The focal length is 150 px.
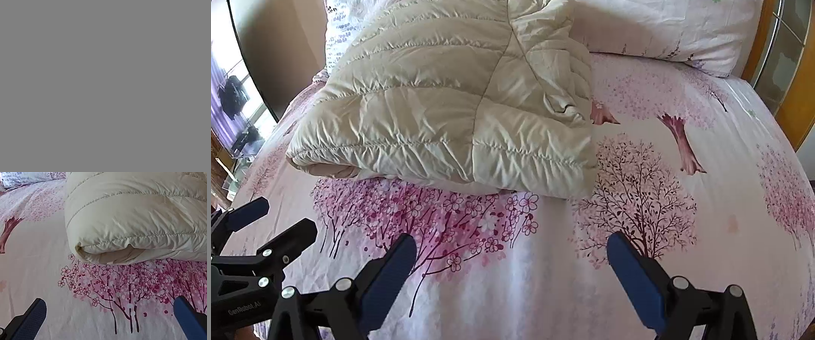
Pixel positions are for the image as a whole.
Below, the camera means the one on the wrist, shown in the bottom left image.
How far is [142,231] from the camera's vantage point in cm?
12.4

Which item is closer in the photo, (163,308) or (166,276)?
(163,308)

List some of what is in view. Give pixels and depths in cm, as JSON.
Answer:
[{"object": "pink tree-print bedsheet", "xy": [36, 272], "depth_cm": 18.6}]

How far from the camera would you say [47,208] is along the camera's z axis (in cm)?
27.9

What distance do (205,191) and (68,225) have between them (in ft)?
0.58

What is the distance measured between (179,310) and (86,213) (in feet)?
0.37

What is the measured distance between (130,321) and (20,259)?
0.553 ft

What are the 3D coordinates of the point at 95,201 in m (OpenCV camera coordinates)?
(-0.008, -0.052, 0.141)

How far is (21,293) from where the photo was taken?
16.9 centimetres

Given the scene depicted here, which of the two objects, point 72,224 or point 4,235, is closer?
point 72,224

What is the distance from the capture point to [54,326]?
0.14 metres

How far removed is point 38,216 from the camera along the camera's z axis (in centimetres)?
26.5

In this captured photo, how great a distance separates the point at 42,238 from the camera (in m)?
0.23

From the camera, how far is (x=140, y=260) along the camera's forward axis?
0.17 meters

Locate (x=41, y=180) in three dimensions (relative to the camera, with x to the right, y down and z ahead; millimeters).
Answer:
(-175, -211, 372)

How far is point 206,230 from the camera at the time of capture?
5.13 inches
